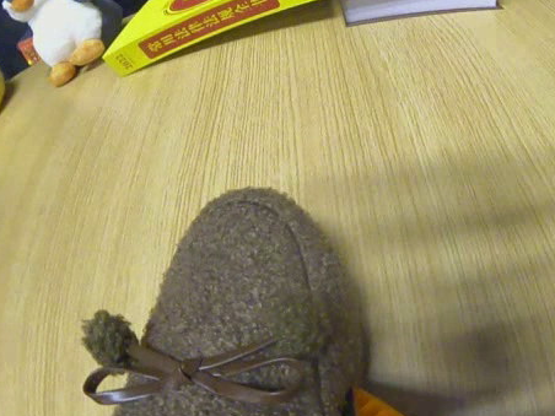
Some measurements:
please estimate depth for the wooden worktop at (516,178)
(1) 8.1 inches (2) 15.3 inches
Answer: (1)
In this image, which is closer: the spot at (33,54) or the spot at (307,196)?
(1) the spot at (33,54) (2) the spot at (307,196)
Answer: (2)
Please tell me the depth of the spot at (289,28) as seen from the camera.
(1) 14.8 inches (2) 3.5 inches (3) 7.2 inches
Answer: (1)
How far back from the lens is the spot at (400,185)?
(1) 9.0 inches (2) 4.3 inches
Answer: (1)
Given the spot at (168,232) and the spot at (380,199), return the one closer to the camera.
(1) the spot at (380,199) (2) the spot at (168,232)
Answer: (1)
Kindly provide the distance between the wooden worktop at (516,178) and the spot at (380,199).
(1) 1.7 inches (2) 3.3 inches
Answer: (2)
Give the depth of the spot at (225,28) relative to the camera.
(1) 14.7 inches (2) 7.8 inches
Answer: (1)
